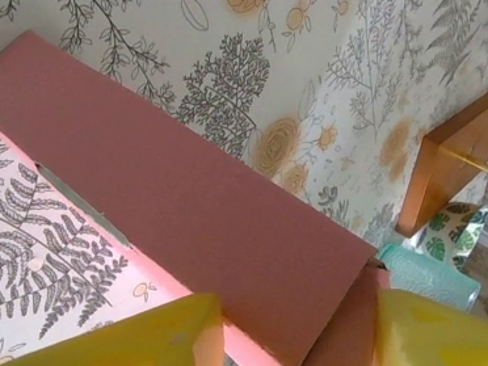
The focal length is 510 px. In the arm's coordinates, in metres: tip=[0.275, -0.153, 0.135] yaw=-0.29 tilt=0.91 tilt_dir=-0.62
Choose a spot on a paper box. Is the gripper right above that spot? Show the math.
Paper box: pixel (209, 226)
Spot straight below the gripper: (286, 308)
Error right in the image ≈ 0.003 m
Error up in the image ≈ 0.003 m
Image right, in the arm's axes = (cos(yaw), sin(yaw)) = (cos(-0.29), sin(-0.29)) = (0.958, -0.286)
Image up, in the arm's axes = (-sin(yaw), cos(yaw)) = (0.286, 0.958)
Move = error right × image right + error up × image up = 0.003 × (0.958, -0.286) + 0.003 × (0.286, 0.958) = (0.004, 0.002) m
Target = tip + move = (0.275, -0.153) + (0.004, 0.002) = (0.279, -0.151) m
Length of the move = √(0.004² + 0.002²) = 0.004 m
Lined up (within 0.02 m)? 0.004 < 0.02, so yes
